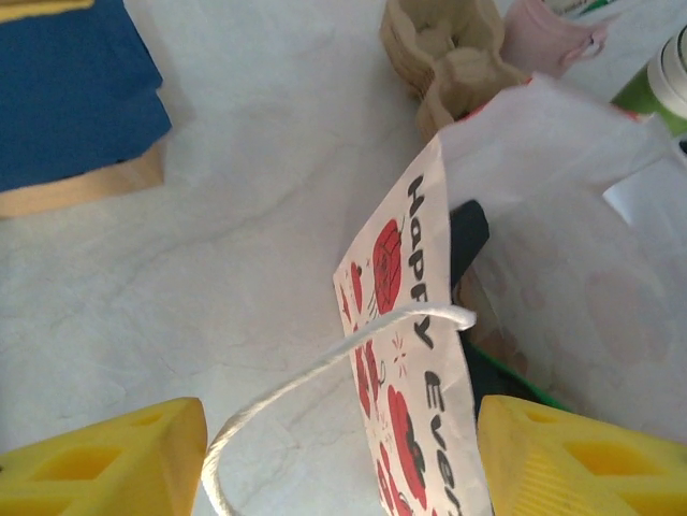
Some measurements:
In this camera frame, the fingers aim at the brown cup carrier @ (442, 43) once they move up.
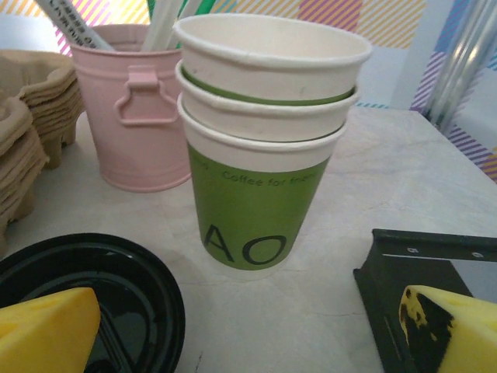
In this camera frame, the fingers aim at the round black lid once they move down.
